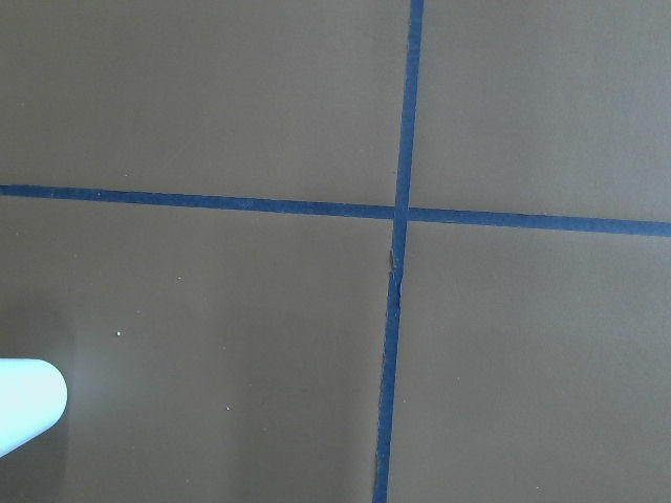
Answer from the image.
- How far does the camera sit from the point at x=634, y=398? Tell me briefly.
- Measured from the camera, the point at x=634, y=398 is 34.1 cm away.
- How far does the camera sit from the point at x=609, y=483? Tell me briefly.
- Measured from the camera, the point at x=609, y=483 is 33.9 cm away.
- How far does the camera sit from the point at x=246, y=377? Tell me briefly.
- Measured from the camera, the point at x=246, y=377 is 37.3 cm away.
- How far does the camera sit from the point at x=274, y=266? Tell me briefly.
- Measured from the camera, the point at x=274, y=266 is 37.7 cm away.
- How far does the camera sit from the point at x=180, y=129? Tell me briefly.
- Measured from the camera, the point at x=180, y=129 is 39.5 cm away.
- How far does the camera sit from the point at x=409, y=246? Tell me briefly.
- Measured from the camera, the point at x=409, y=246 is 36.7 cm away.
